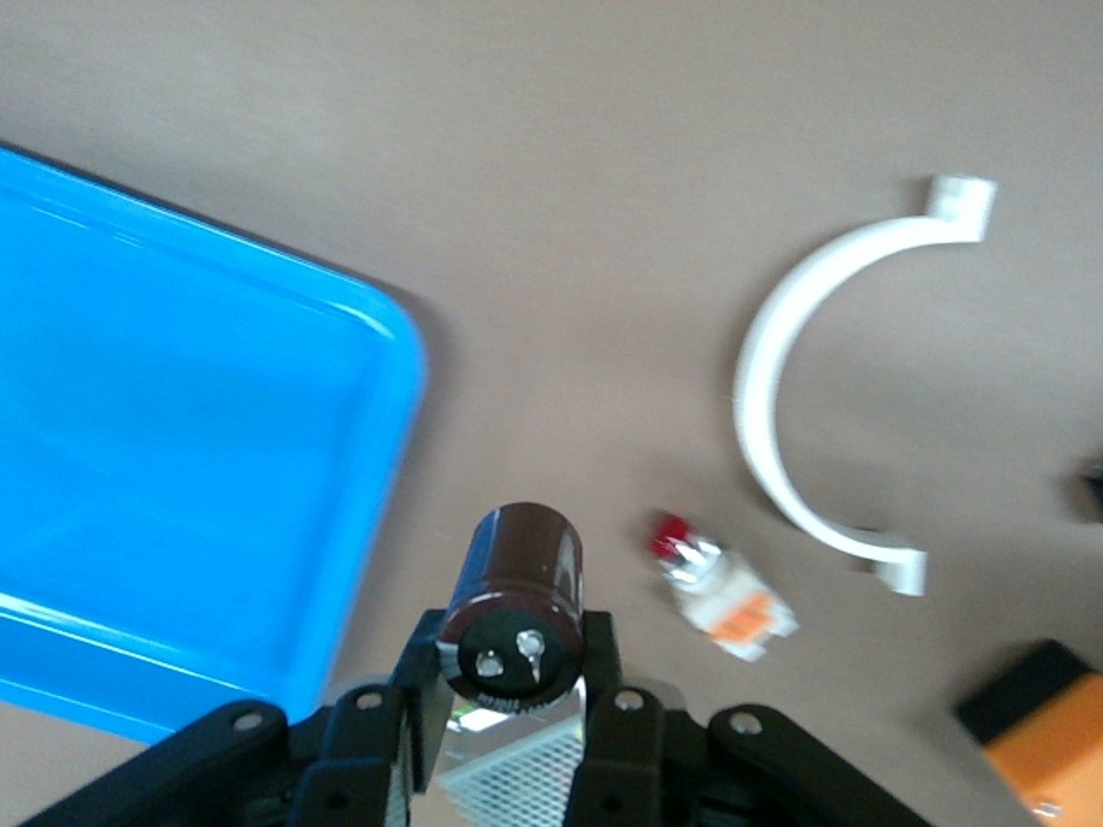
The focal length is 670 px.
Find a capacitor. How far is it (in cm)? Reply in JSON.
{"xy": [514, 603], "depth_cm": 13.1}
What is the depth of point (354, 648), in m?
0.362
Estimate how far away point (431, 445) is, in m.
0.332
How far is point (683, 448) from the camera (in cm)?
33.5
